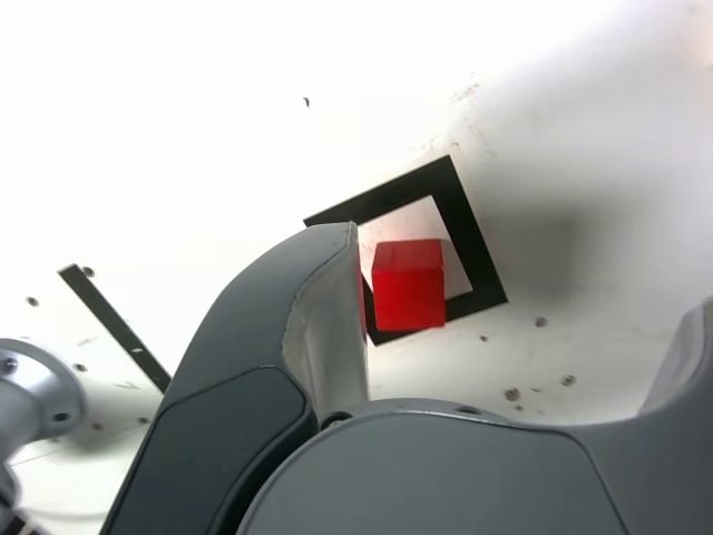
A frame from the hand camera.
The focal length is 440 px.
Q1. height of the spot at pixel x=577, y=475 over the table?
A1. About 8.4 in.

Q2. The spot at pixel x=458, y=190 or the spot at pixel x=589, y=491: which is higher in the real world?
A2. The spot at pixel x=589, y=491.

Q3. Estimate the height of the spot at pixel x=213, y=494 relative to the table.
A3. About 8.6 in.

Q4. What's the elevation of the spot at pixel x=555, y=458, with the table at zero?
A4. About 8.4 in.

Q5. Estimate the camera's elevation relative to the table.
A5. About 9.9 in.

